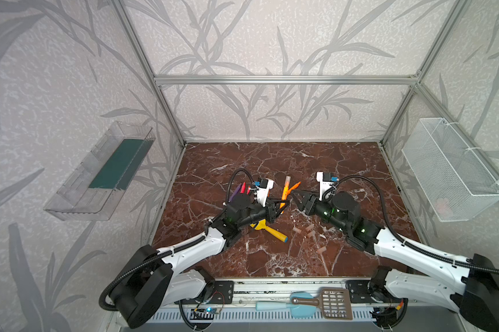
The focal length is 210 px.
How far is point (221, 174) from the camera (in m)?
1.091
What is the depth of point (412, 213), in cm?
100.0
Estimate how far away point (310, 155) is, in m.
1.176
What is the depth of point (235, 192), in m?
1.011
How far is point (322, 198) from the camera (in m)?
0.651
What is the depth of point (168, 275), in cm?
42.2
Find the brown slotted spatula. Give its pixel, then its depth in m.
(334, 302), 0.740 m
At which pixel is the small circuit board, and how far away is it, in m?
(208, 312), 0.711 m
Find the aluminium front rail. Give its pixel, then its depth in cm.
(321, 299), 72.1 cm
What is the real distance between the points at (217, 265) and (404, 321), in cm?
66.7
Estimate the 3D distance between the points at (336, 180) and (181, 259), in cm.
46.9
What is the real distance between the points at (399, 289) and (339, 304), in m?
0.227
